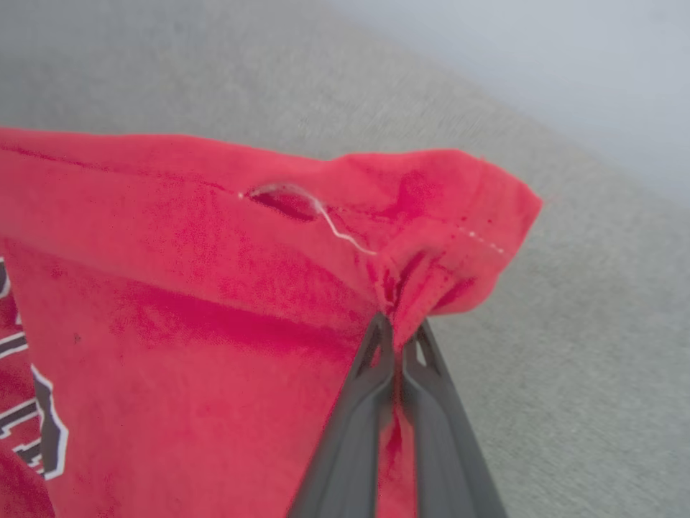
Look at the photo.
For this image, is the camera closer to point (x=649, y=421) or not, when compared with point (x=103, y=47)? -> Yes
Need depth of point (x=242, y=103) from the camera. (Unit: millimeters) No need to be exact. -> 250 millimeters
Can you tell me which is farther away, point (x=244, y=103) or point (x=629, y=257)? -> Point (x=244, y=103)
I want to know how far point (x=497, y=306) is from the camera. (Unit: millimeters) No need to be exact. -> 197 millimeters
